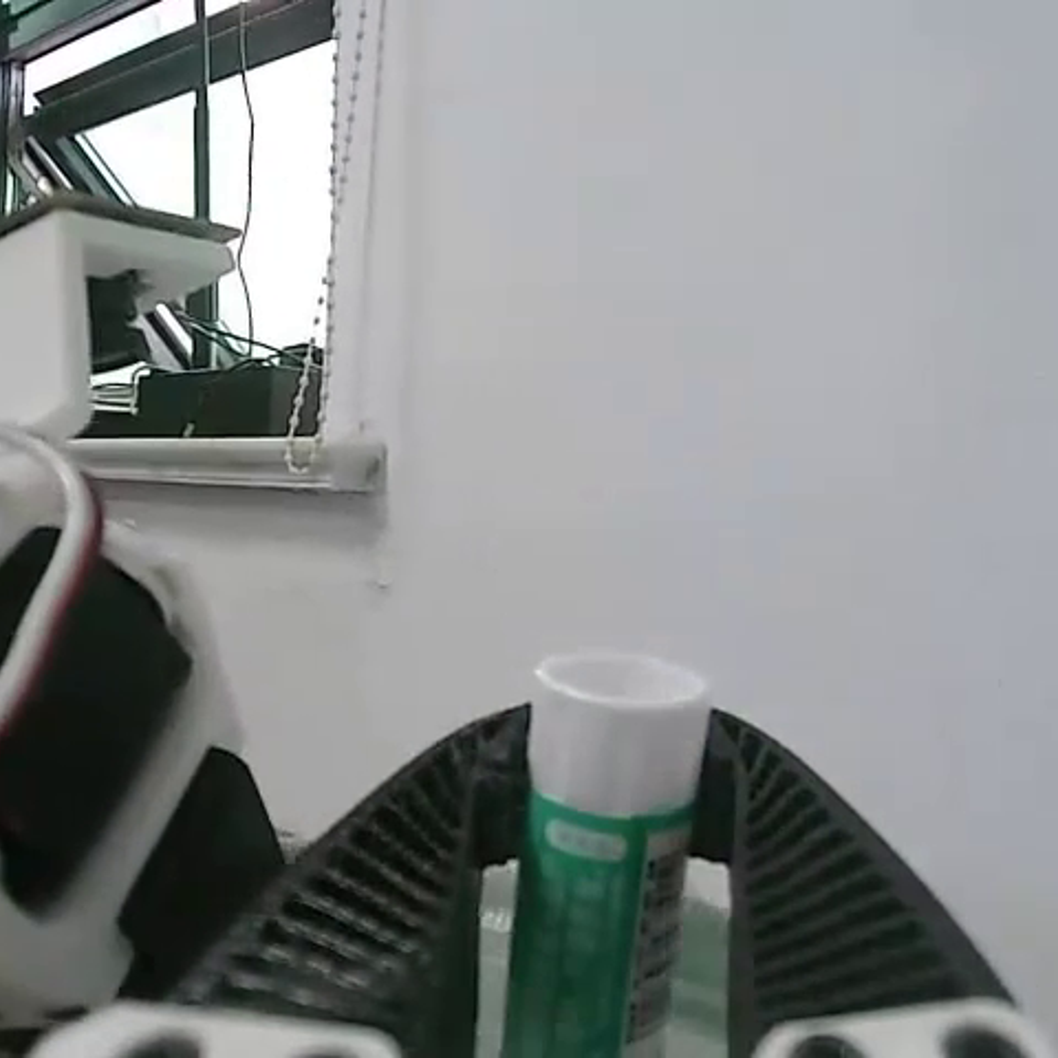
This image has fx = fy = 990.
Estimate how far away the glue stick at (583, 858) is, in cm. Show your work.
Physical size ≈ 1.9 cm
Edge pixels: (522, 853), (684, 867)
Size in the image = √((684 − 522)² + (867 − 853)²) = 163 px
Depth = focal length × physical size ÷ size in the image = 990 × 1.9 ÷ 163 = 11.5 cm
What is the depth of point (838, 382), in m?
0.439
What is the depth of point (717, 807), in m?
0.116
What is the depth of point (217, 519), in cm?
70.0
